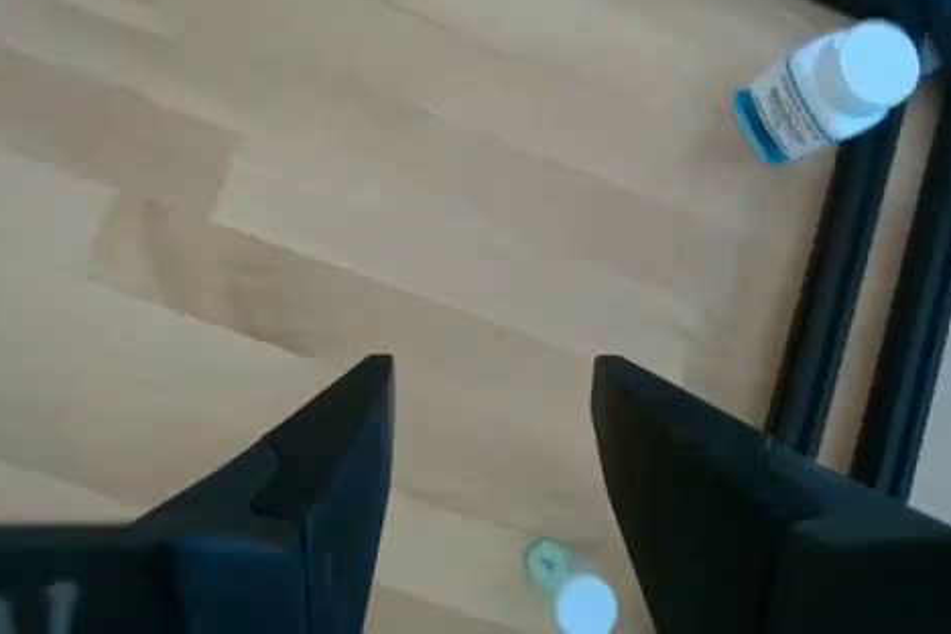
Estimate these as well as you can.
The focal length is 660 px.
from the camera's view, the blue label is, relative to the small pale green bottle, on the right.
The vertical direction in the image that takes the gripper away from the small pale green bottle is up.
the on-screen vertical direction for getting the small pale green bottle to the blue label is up
